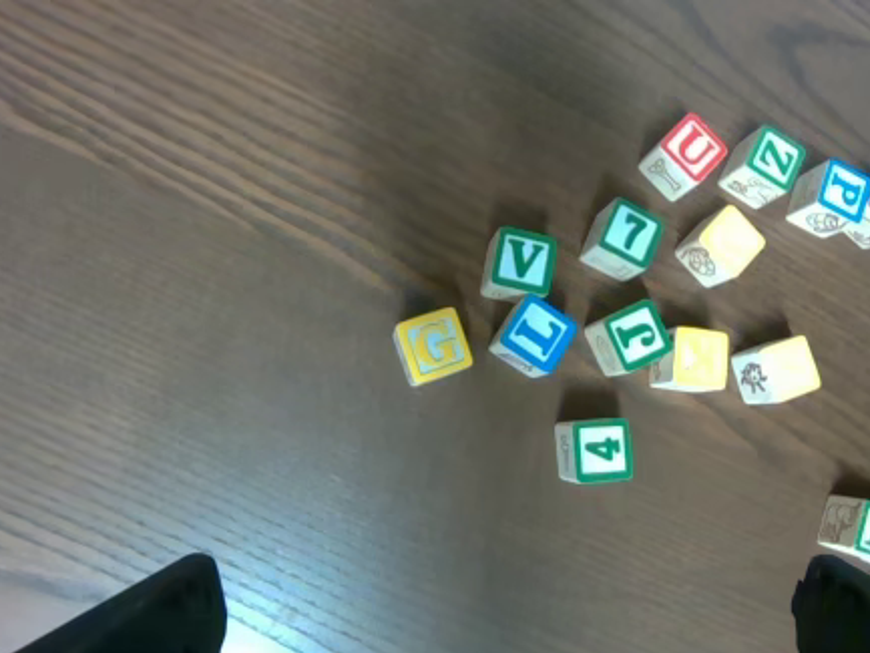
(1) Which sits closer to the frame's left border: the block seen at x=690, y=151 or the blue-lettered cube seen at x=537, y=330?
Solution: the blue-lettered cube
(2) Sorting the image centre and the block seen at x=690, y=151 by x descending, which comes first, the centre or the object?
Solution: the object
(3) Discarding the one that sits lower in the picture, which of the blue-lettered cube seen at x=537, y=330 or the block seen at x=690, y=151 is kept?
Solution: the block
